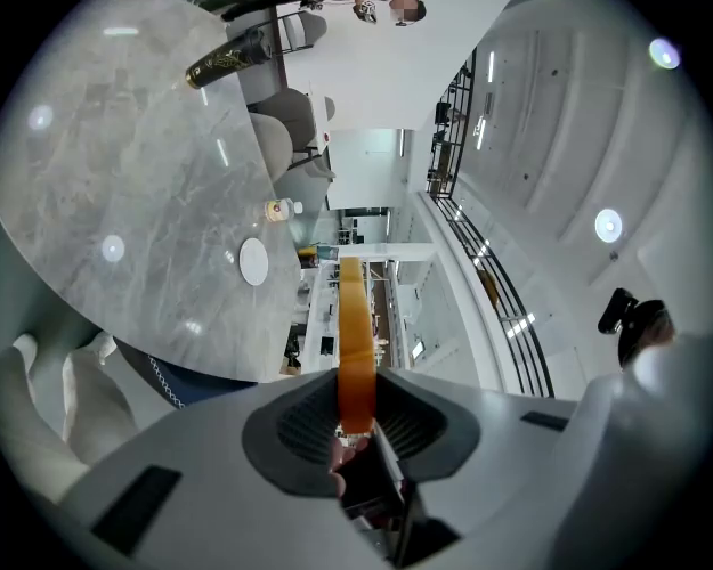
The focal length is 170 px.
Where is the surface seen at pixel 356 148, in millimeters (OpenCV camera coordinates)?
(6, -3948, 4216)

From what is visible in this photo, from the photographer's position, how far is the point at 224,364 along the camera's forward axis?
348 millimetres

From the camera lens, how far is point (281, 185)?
207.4 centimetres

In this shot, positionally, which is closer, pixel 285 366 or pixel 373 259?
pixel 285 366

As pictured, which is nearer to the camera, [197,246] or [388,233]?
[197,246]

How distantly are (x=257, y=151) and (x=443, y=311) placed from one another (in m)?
3.45

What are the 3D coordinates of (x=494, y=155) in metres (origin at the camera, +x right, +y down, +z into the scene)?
(4.782, -4.470, 4.154)

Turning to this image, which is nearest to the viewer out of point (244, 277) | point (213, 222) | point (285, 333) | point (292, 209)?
point (213, 222)

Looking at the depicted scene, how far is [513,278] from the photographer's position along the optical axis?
4.20 m

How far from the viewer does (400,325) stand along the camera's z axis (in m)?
2.11

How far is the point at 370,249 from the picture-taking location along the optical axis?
2.82 m

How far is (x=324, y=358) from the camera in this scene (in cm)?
274.0

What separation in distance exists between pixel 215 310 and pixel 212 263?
0.368 feet

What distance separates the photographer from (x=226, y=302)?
1.258 ft

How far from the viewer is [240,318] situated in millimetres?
432

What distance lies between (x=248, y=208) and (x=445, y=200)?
540.1 cm

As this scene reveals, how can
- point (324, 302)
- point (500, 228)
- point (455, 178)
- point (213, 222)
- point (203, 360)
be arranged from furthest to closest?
point (500, 228), point (455, 178), point (324, 302), point (213, 222), point (203, 360)

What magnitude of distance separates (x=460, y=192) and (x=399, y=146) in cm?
370.9

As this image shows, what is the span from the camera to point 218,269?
358 millimetres

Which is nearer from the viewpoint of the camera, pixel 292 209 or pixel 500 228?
pixel 292 209

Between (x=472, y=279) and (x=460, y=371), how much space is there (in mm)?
1408

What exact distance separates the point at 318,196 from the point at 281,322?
4057 mm

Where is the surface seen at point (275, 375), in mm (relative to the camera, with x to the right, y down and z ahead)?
(-317, 358, 597)
